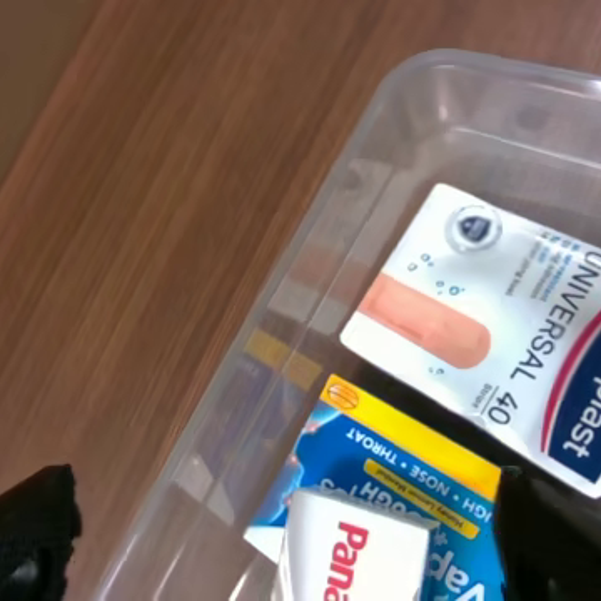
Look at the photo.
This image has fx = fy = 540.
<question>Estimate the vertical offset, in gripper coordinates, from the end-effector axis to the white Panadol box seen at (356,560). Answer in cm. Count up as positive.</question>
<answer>-8.8</answer>
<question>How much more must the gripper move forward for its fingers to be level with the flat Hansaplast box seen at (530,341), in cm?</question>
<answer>9.7</answer>
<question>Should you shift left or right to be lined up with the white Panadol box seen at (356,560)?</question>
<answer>right</answer>
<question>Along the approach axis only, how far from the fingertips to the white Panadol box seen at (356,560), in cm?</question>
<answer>5.6</answer>
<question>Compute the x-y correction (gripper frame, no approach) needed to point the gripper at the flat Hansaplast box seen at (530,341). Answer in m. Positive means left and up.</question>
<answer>-0.087, -0.026</answer>
